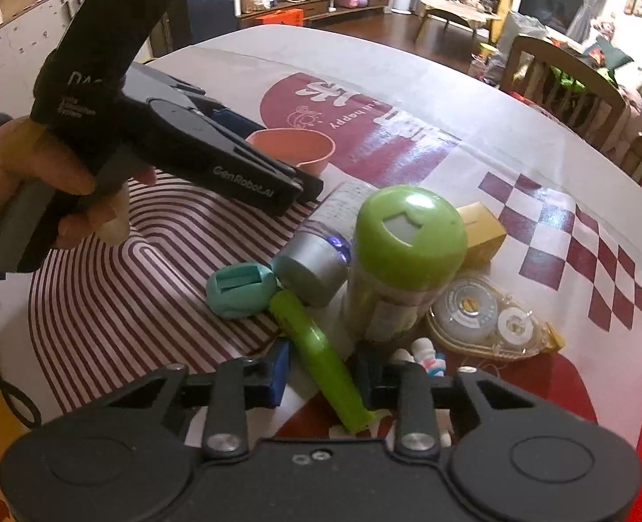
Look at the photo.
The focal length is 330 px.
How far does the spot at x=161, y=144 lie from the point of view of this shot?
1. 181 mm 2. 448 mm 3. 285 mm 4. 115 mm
4.
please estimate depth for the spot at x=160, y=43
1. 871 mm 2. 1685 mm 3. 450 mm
2.
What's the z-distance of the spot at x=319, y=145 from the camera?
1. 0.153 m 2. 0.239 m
2.
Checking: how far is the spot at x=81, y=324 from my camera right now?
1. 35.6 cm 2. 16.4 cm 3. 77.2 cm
2.
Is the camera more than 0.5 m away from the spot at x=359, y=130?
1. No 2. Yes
1.
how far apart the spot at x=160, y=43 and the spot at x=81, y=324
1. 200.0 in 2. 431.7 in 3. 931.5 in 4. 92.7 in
4.
